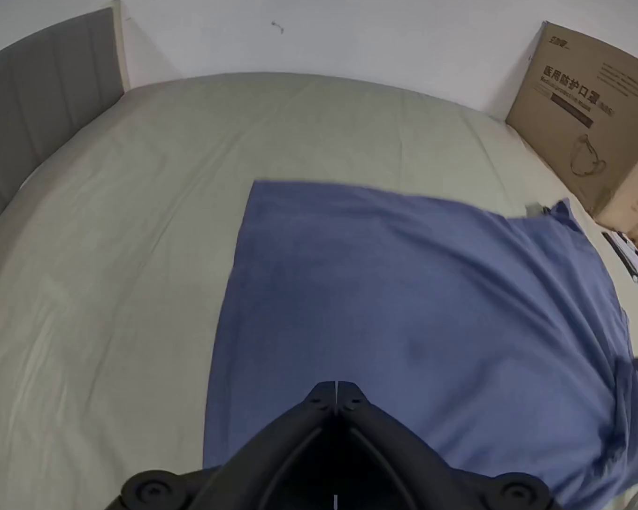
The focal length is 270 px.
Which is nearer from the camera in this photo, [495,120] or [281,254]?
[281,254]

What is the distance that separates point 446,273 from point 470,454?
181 mm

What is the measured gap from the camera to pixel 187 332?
0.210 m

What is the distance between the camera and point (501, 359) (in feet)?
0.641

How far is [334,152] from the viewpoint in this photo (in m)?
0.415

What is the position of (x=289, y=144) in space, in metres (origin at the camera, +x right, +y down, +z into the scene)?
(-0.050, -0.183, 0.419)

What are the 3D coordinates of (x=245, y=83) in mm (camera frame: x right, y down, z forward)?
(-219, -496, 657)

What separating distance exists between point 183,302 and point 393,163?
14.36 inches

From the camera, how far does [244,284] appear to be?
24.0cm

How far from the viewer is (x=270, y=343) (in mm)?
206

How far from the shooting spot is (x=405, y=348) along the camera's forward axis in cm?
20.9

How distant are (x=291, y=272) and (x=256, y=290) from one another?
3.8 centimetres

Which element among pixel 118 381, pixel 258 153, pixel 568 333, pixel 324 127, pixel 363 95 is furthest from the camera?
pixel 363 95

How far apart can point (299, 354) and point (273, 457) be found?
5.72 inches

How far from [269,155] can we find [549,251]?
456mm

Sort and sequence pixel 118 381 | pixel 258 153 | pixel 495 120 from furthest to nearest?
pixel 495 120 > pixel 258 153 > pixel 118 381

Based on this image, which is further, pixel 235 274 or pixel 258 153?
pixel 258 153

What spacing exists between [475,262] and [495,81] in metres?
0.937

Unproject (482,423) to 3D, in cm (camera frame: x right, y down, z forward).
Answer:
(13.2, 13.7, 16.0)

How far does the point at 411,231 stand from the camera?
29.6cm

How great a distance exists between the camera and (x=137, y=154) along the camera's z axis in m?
0.390

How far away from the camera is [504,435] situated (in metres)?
0.150

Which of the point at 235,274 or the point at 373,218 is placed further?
the point at 373,218
